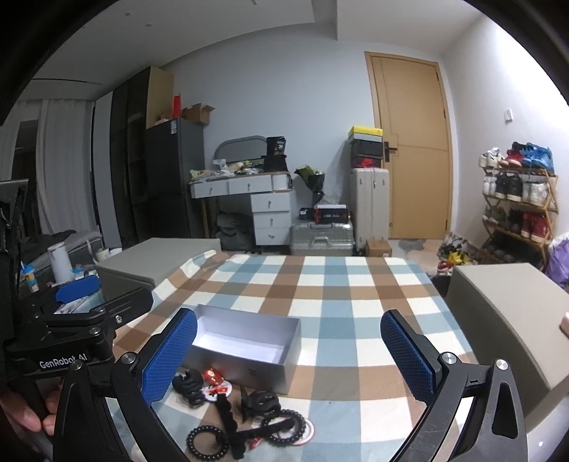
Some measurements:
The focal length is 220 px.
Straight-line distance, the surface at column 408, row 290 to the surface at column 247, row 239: 1.75 meters.
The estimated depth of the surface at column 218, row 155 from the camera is 2.14 meters.
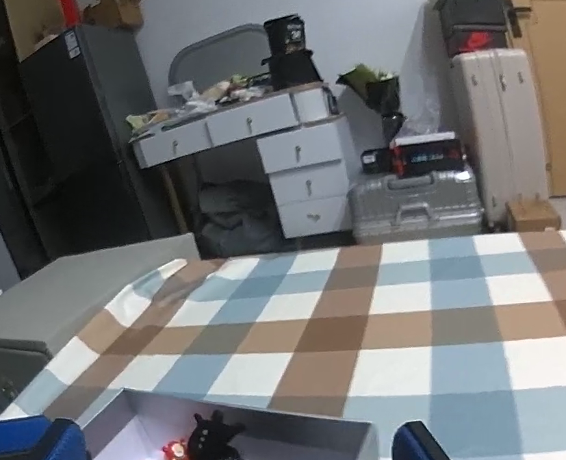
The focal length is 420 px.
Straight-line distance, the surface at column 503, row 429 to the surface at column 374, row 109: 1.82 meters.
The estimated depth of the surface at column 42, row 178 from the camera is 2.24 meters.
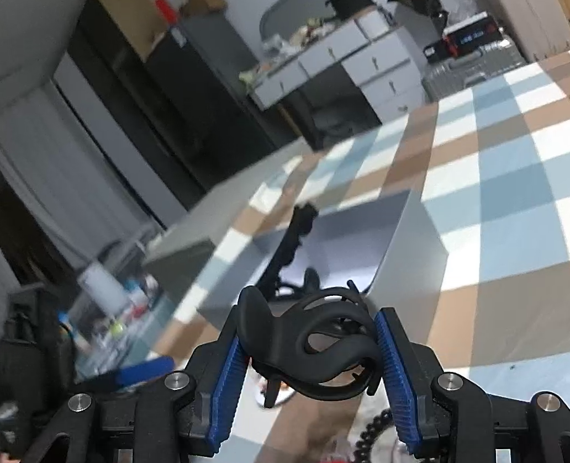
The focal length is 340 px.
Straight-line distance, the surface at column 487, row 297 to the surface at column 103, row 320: 1.36 meters.
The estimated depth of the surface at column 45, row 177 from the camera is 2.76 meters.
